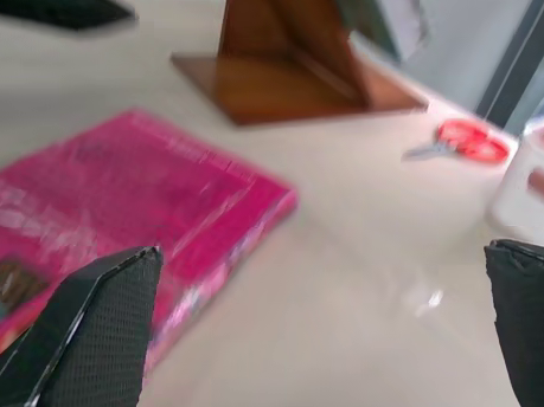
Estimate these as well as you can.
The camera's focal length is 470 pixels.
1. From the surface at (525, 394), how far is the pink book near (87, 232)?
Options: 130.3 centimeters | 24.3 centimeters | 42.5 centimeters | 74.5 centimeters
24.3 centimeters
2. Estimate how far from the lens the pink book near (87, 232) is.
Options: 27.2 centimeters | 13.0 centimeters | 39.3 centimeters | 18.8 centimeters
27.2 centimeters
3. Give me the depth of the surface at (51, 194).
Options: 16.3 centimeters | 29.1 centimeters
29.1 centimeters
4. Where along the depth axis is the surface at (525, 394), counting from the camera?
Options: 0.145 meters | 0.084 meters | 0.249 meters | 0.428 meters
0.084 meters
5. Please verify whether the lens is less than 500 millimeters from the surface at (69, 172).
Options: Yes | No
Yes
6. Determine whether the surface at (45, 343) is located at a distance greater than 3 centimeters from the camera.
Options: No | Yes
Yes
